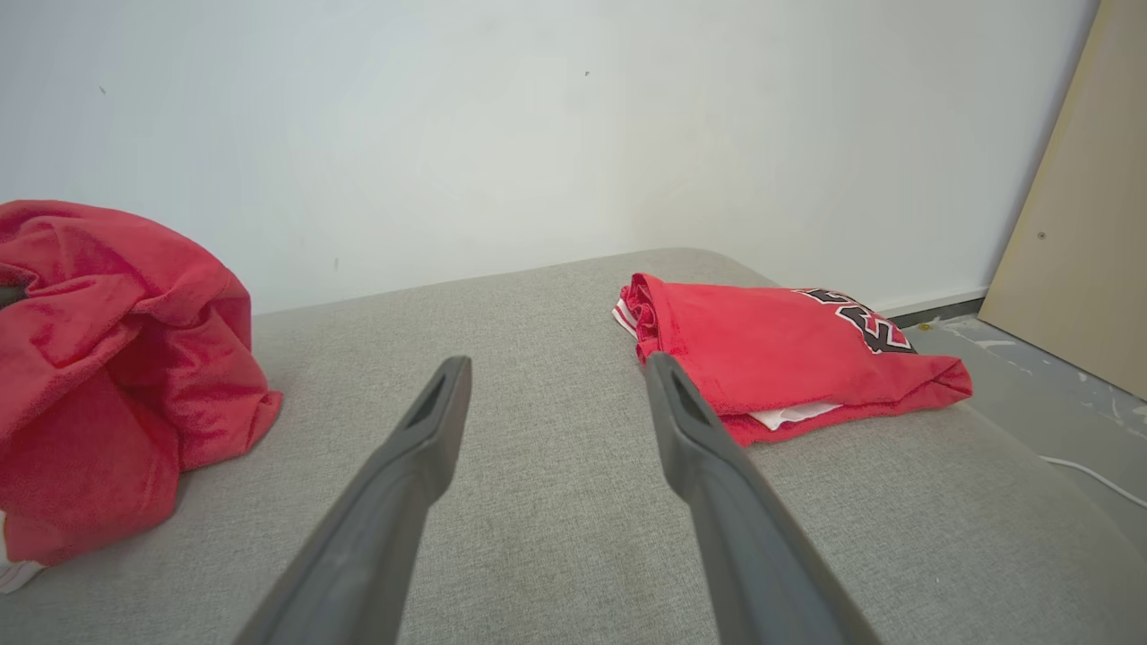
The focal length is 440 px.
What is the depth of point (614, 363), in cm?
32.1
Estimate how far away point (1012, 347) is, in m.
0.868
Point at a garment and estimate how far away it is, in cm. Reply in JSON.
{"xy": [107, 358], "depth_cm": 19.9}
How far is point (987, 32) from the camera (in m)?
0.633
